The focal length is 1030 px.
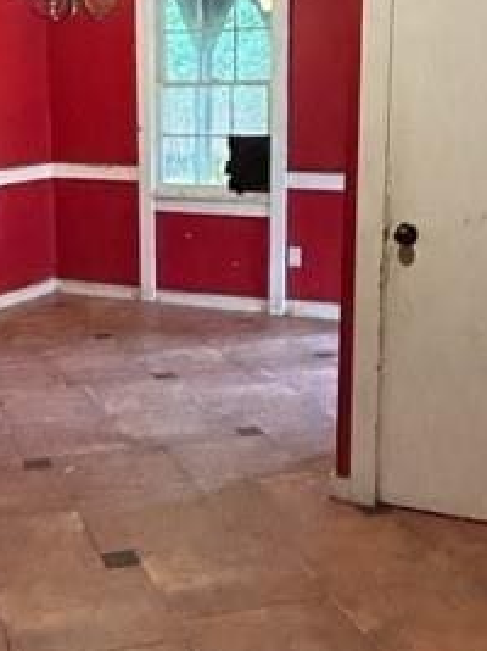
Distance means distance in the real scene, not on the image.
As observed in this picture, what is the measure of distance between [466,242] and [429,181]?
217 millimetres

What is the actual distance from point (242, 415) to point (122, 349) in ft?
4.19

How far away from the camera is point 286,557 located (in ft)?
10.3

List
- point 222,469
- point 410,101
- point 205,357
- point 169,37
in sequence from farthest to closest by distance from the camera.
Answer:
1. point 169,37
2. point 205,357
3. point 222,469
4. point 410,101

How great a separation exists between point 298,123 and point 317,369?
5.59ft

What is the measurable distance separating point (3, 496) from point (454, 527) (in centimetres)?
152

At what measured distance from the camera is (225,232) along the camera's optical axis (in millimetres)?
6471

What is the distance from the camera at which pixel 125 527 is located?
10.9 ft

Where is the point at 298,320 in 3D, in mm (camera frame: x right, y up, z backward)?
(320, 27, -6230)

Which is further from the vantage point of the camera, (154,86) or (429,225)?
(154,86)

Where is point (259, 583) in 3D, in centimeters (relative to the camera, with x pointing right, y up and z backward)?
(4, -74, -297)

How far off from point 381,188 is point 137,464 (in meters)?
1.39

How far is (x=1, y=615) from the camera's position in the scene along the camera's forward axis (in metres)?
2.74

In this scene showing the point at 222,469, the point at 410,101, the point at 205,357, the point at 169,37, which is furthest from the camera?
the point at 169,37

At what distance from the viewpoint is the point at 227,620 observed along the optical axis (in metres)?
2.76

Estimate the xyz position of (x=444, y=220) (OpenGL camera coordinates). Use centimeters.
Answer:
(61, 32, -324)

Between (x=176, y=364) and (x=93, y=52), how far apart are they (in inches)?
96.5

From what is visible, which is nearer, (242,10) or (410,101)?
(410,101)

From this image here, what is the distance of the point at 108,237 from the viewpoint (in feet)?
22.4

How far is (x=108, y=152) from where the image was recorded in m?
6.69

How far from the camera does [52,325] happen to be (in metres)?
6.11

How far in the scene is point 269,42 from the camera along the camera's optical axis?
615 cm
